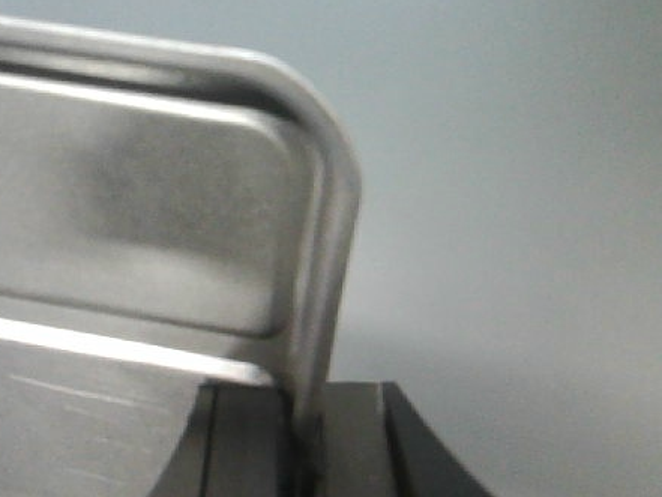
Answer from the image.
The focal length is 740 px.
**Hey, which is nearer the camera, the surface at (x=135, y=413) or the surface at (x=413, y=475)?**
The surface at (x=413, y=475).

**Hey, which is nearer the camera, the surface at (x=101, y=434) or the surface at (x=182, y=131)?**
The surface at (x=182, y=131).

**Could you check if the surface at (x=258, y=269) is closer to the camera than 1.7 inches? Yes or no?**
No.

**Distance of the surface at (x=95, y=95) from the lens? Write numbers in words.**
Four inches.

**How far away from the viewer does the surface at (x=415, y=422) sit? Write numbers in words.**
Four inches.

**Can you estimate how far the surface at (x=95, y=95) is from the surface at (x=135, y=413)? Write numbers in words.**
Two inches.

